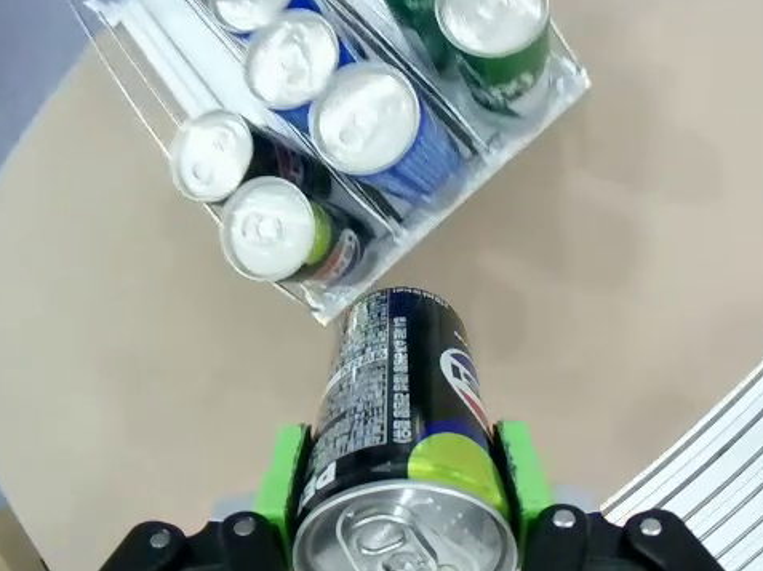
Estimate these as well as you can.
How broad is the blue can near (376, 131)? 4.7cm
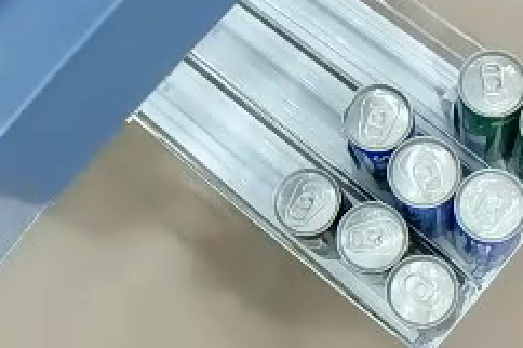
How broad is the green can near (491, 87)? 4.5cm
